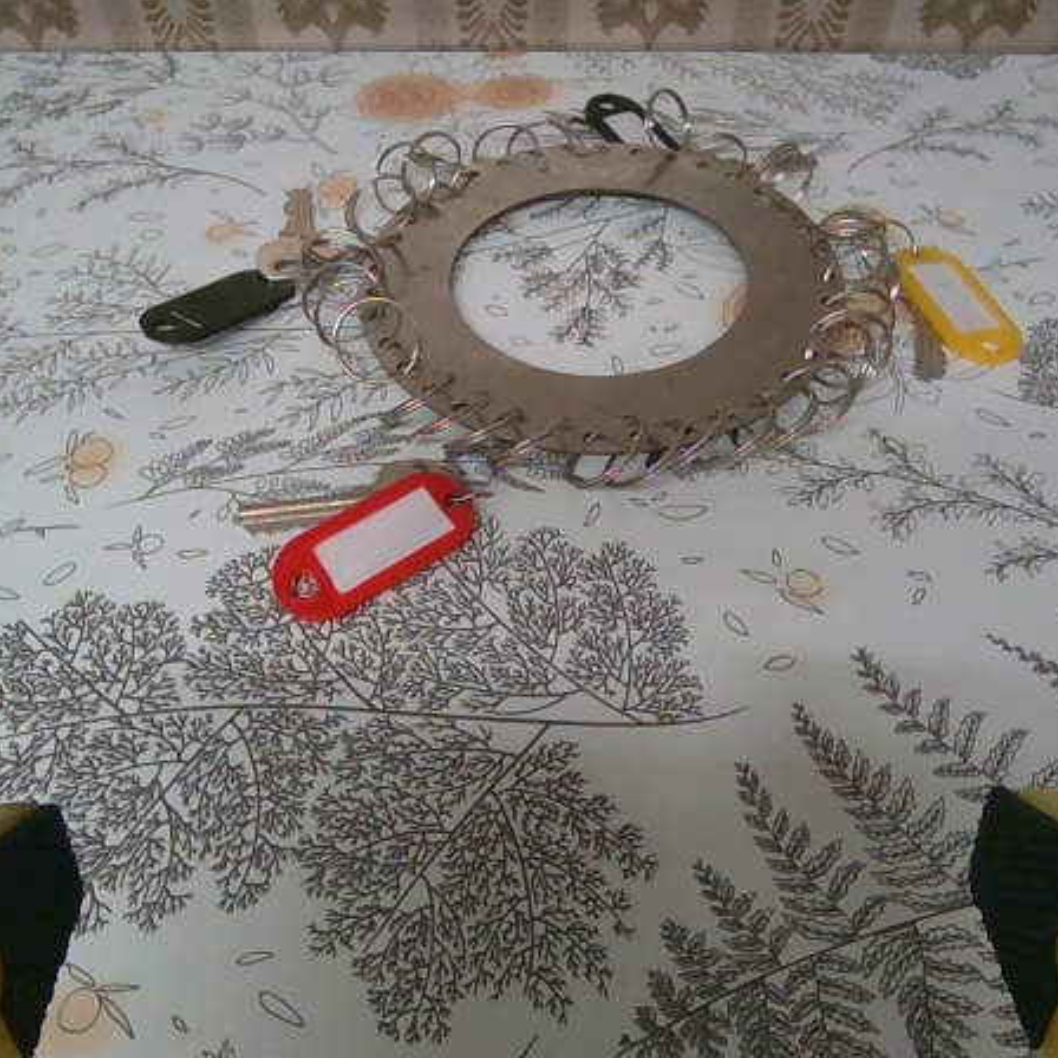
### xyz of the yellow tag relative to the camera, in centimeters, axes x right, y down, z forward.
12.4, -5.7, 26.3

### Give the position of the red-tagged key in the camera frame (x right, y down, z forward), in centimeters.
-2.3, 0.7, 21.3

